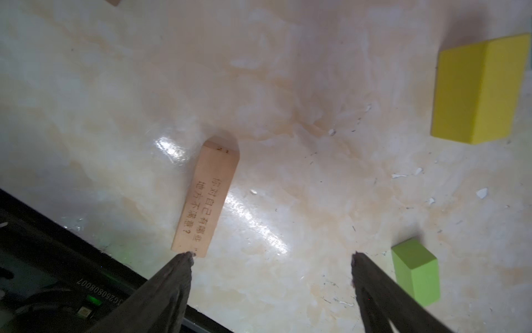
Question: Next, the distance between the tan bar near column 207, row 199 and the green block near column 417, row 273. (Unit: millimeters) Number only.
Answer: 180

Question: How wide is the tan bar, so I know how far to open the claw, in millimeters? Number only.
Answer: 24

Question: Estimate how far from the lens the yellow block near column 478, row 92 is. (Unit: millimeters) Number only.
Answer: 113

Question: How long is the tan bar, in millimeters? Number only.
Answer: 82

